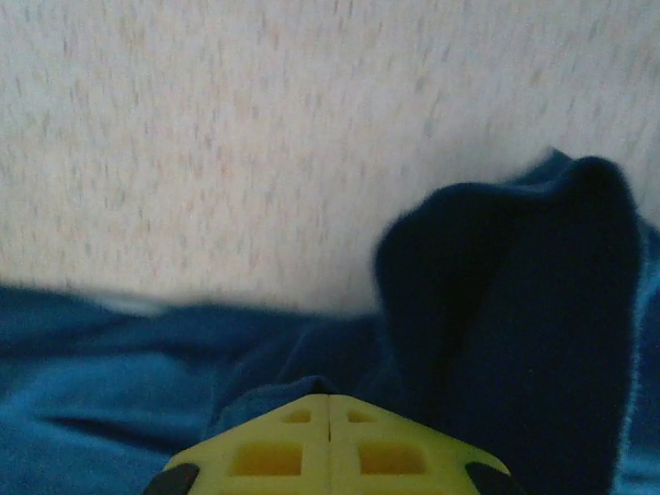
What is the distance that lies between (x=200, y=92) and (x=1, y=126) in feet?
0.422

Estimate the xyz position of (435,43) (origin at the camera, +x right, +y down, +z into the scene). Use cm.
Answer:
(4.2, -8.2, 17.2)

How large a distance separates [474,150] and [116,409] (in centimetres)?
23.4

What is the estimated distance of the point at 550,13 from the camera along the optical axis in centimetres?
16.0

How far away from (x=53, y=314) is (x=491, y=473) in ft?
0.862

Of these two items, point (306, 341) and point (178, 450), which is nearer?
point (306, 341)

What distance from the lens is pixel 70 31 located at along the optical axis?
0.708ft

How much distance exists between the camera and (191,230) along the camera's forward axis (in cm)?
21.7

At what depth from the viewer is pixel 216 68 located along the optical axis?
0.199 metres

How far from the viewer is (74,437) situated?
9.99 inches

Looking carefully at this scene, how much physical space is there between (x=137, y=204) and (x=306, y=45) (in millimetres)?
117

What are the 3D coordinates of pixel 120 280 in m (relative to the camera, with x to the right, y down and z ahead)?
(-0.116, 0.019, 0.235)

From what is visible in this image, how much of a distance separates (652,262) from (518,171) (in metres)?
0.060

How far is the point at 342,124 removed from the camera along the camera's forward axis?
0.616ft

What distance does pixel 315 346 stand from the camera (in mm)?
198

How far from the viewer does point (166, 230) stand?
0.725 ft

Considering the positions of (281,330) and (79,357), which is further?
(79,357)

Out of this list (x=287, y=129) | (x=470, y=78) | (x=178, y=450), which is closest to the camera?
(x=470, y=78)

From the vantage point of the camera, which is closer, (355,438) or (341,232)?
(355,438)

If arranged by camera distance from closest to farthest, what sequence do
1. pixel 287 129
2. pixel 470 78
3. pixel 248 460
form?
pixel 248 460
pixel 470 78
pixel 287 129

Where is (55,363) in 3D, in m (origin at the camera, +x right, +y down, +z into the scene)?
(-0.159, 0.067, 0.243)

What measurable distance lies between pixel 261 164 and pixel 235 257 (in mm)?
48

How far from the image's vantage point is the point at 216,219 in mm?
212
